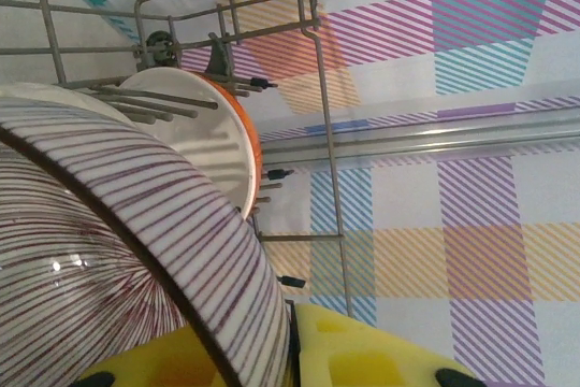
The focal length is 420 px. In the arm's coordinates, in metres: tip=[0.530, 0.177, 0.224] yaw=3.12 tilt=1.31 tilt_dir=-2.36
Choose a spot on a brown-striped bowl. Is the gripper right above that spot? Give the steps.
Brown-striped bowl: at (88, 263)
Spot straight below the gripper: (33, 322)
Offset right in the picture ≈ 0.011 m
Offset up in the picture ≈ 0.017 m
Picture right, in the arm's axes = (cos(yaw), sin(yaw)) = (cos(3.12), sin(3.12)) = (-1.000, 0.022)
Picture up, in the arm's axes = (-sin(yaw), cos(yaw)) = (-0.022, -1.000)
Move = offset right × picture right + offset up × picture up = 0.011 × (-1.000, 0.022) + 0.017 × (-0.022, -1.000) = (-0.011, -0.017) m
Goal = tip + move = (0.530, 0.177) + (-0.011, -0.017) = (0.519, 0.160) m
Length of the move = √((-0.011)² + (-0.017)²) = 0.02025 m
Lined up (within 0.02 m)? 0.02025 ≥ 0.02, so no
